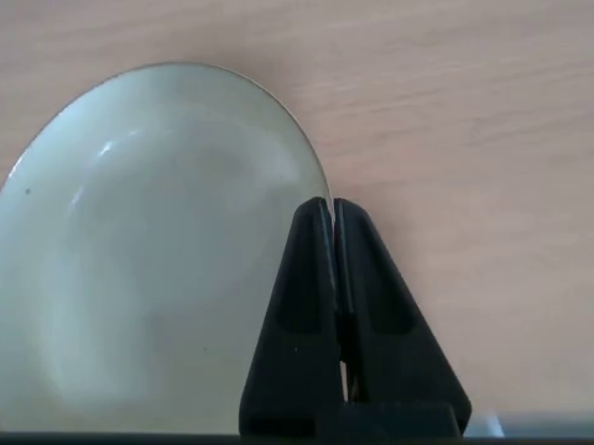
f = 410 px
Estimate depth: the surface at <98, 219>. Answer in inches. Digits only. 8.0
What is the distance between the camera and the surface at <172, 377> in inches? Digits only. 6.8
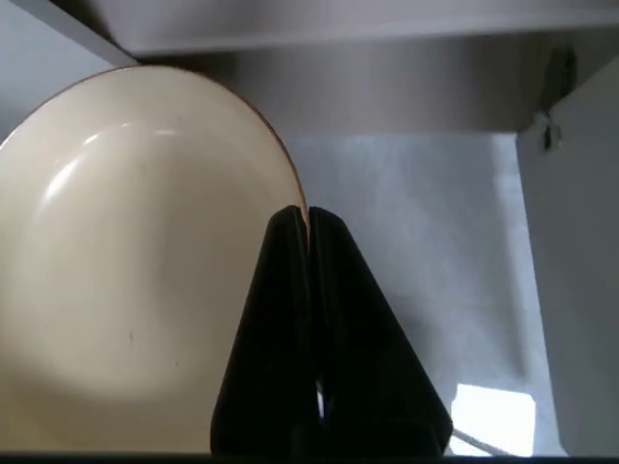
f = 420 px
Estimate depth: the surface at <338, 174>. Answer in inches. Digits only. 29.5
What is the distance between the camera and the surface at <565, 128> in inches? Digits only. 17.7
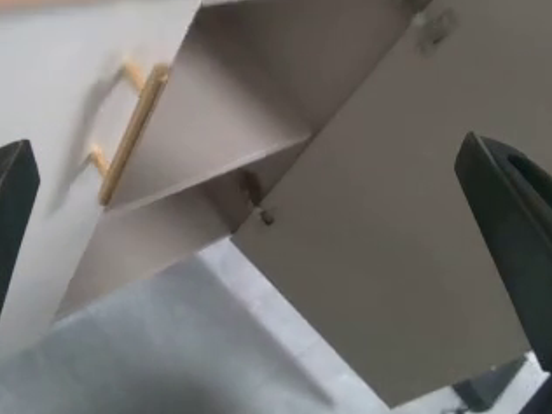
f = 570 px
Estimate depth: the surface at <219, 371>. Answer in inches. Digits only. 40.4
What is the distance between the camera and the surface at <60, 378> in inches? Digits only. 34.2
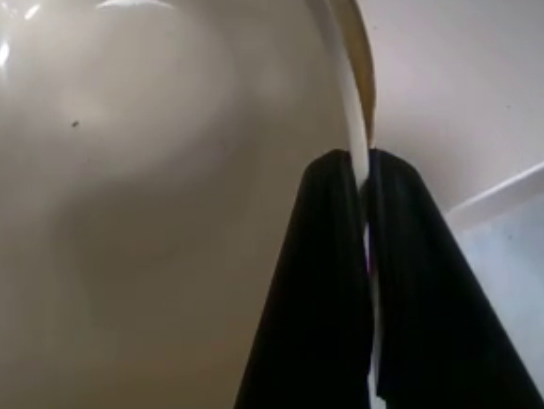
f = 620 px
Estimate depth: the surface at <503, 174>. Answer in inches. Digits only. 8.1
What is the distance between the camera and the surface at <200, 53> in inches? Digits only. 7.6
